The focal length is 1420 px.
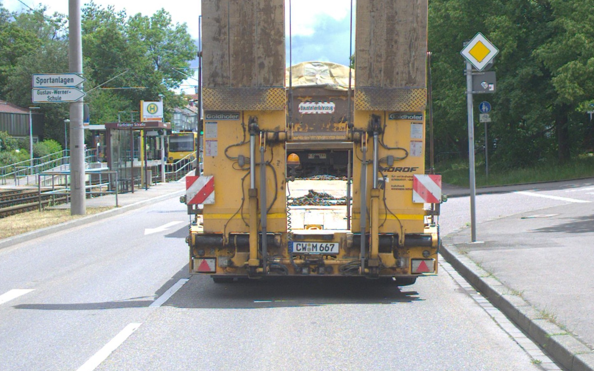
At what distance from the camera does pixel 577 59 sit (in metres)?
44.1

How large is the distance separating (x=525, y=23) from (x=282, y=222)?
35152 mm

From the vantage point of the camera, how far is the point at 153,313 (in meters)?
13.5

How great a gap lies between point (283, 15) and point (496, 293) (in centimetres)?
375

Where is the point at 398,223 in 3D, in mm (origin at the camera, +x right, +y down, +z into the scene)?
(997, 374, 13963)

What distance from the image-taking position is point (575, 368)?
32.7 ft

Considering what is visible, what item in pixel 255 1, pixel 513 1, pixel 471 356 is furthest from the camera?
pixel 513 1

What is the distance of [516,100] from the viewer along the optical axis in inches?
1856

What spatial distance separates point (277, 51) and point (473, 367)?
15.2ft

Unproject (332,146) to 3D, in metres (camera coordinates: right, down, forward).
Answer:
(0.62, -0.68, 24.78)

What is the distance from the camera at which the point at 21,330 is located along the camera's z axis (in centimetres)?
1226

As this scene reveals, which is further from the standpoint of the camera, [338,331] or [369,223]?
[369,223]

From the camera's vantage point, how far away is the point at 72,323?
12.8 metres

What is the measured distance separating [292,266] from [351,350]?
309cm

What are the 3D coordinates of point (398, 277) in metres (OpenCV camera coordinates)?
(1.00, 0.90, 14.10)

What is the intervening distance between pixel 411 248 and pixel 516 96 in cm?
3394

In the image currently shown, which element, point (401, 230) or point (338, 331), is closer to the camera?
point (338, 331)

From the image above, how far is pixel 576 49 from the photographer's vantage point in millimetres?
43885

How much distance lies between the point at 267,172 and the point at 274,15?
152 cm

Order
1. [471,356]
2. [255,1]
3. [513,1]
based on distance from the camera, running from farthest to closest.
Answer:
1. [513,1]
2. [255,1]
3. [471,356]

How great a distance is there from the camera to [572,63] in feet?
145

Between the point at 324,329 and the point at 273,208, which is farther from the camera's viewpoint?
the point at 273,208

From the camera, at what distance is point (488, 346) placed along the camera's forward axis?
36.8 feet
